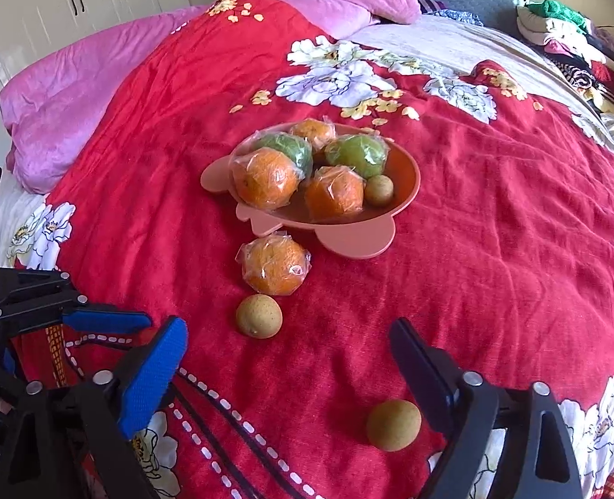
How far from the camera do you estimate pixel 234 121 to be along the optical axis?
0.902 ft

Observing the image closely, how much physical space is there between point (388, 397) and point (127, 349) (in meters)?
0.162

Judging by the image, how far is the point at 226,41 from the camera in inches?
13.10

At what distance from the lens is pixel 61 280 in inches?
4.96

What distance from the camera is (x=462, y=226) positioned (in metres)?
0.172

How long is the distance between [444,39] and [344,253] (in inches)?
34.40

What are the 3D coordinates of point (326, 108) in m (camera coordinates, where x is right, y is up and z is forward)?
(0.024, 0.156, 0.278)

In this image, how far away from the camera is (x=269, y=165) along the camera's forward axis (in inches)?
6.58

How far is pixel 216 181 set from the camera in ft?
0.668

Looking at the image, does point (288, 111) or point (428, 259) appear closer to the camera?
point (428, 259)

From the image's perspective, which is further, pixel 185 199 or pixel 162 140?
pixel 162 140

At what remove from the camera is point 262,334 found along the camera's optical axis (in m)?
0.145

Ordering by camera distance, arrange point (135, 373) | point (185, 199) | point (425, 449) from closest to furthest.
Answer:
point (135, 373) < point (425, 449) < point (185, 199)

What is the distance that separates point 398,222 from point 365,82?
9.19 inches

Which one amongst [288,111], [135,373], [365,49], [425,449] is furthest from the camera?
[365,49]

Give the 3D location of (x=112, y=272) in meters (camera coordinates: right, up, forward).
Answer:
(-0.149, -0.019, 0.175)

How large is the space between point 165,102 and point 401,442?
452mm

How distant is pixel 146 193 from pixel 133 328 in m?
0.139

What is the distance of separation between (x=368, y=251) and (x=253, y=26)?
43.6cm

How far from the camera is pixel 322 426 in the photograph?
117 mm

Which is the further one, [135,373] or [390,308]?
[390,308]

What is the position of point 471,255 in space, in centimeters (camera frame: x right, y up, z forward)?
(10.5, -0.4, 15.4)

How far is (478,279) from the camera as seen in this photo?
142 millimetres
